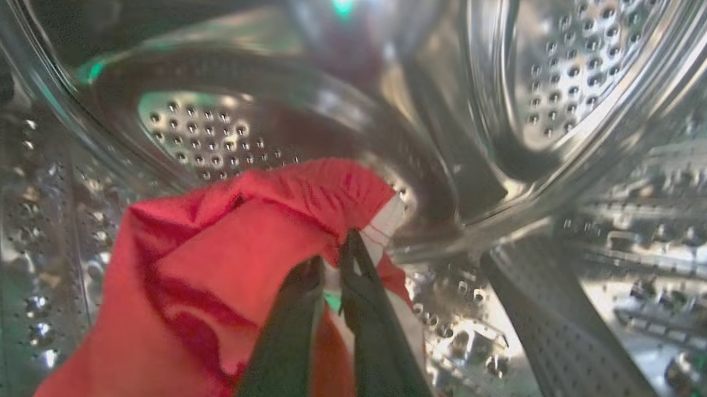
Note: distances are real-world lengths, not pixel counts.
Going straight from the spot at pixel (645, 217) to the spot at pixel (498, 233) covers eleven centimetres.
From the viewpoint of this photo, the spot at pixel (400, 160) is twenty-eight centimetres away.
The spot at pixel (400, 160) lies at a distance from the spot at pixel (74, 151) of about twenty-seven centimetres.
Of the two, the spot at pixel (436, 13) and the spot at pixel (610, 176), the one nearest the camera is the spot at pixel (436, 13).
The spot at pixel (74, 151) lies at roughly twenty-two centimetres from the camera.
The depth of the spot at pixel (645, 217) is twenty-two centimetres.
